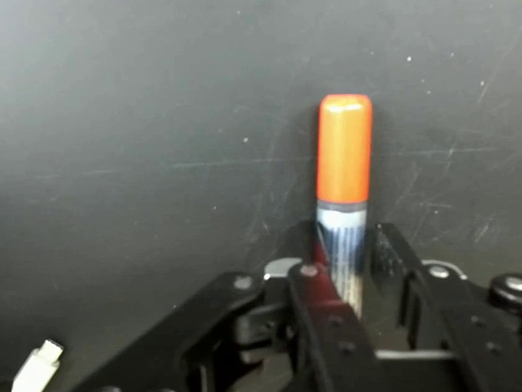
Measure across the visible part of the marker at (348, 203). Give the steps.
True size ~ 1.8 cm
Edges: (317, 203), (366, 204)
Size in the image = sqrt((366 - 317)**2 + (204 - 203)**2) = 49 px
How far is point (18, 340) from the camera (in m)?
0.19
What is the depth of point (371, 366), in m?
0.08
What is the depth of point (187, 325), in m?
0.10
